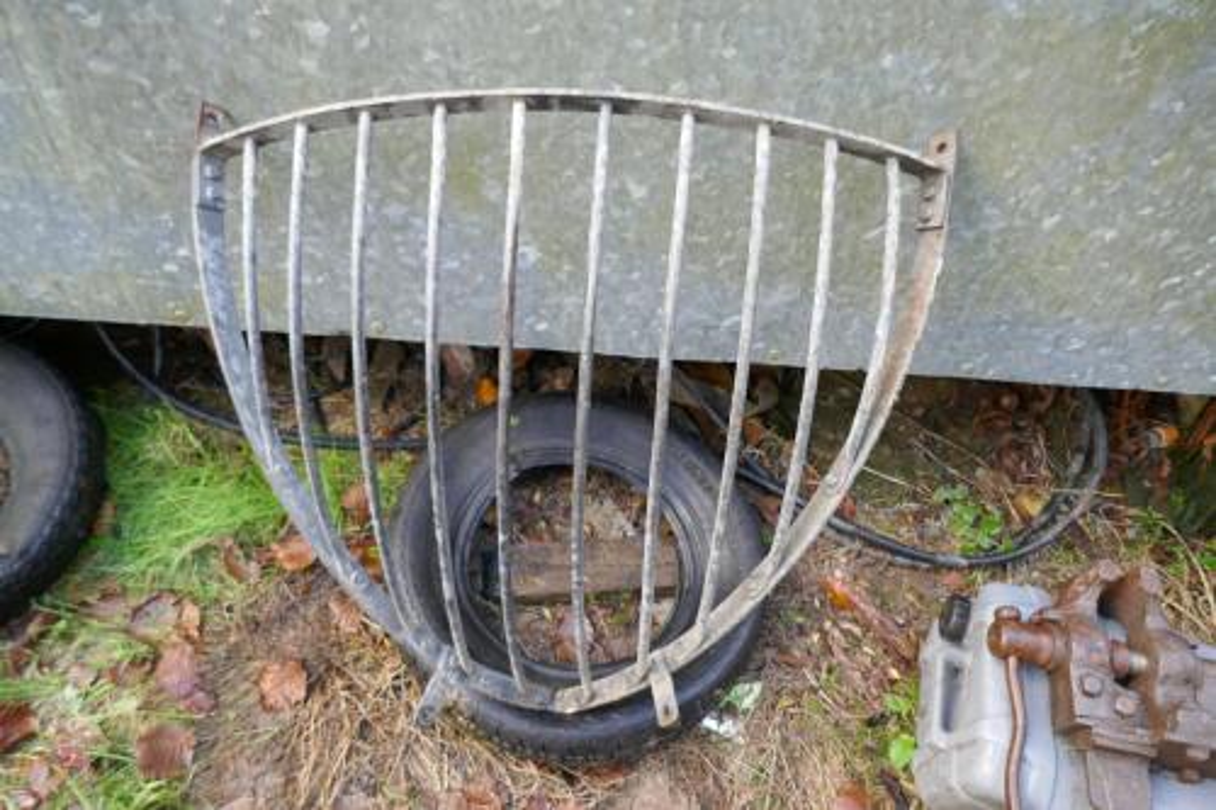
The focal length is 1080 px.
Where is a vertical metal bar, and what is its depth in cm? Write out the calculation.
Position in the image: (584, 409)
Opposite edges: (584, 696), (604, 103)
Apparent size = √((604 − 584)² + (696 − 103)²) = 593 px
Real size ≈ 71.0 cm
Depth = focal length × real size ÷ apparent size = 1080 × 71.0 ÷ 593 = 129.3 cm
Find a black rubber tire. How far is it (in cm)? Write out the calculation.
Position in the image: (618, 460)
Opposite edges: (473, 417), (691, 723)
Apparent size = √((691 − 473)² + (723 − 417)²) = 376 px
Real size ≈ 63.6 cm
Depth = focal length × real size ÷ apparent size = 1080 × 63.6 ÷ 376 = 182.7 cm
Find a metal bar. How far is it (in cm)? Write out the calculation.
Position in the image: (572, 103)
Opposite edges: (207, 139), (937, 161)
Apparent size = √((937 − 207)² + (161 − 139)²) = 730 px
Real size ≈ 89.9 cm
Depth = focal length × real size ÷ apparent size = 1080 × 89.9 ÷ 730 = 133.0 cm
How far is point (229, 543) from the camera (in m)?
1.963
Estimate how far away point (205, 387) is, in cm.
216.7
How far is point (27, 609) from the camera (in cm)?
186.0
